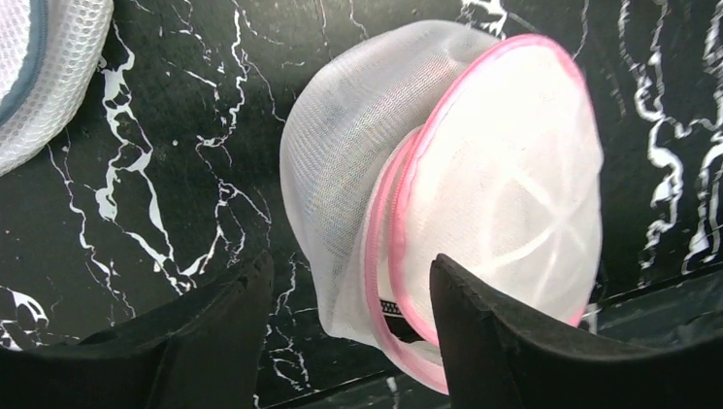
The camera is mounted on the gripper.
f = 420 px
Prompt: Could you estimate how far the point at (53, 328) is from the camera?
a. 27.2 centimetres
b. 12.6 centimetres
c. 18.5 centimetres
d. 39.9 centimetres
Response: a.

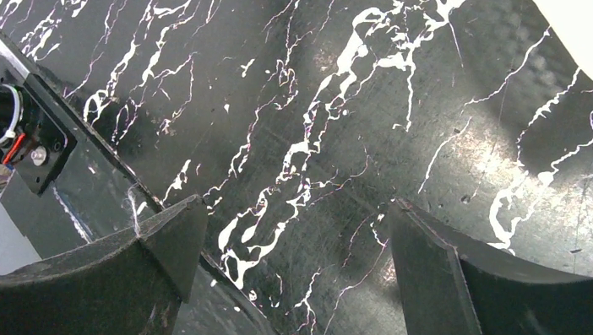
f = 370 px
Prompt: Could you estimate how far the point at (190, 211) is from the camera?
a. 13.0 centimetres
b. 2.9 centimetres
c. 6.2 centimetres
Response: a.

